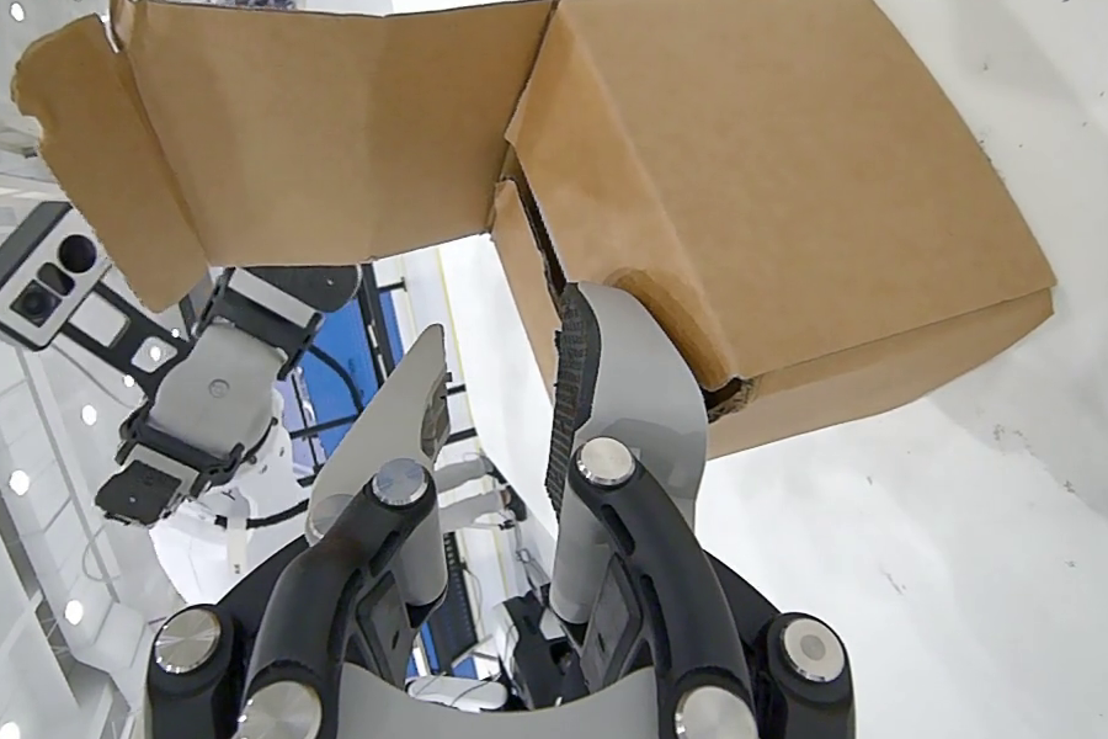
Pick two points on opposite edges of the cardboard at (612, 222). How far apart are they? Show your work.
Actual size ≈ 18.2 cm
Endpoints: (93, 226), (1022, 220)
Apparent size = √((1022 − 93)² + (226 − 220)²) = 929 px
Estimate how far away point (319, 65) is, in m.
0.106
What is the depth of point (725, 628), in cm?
6.7
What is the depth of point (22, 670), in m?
3.692
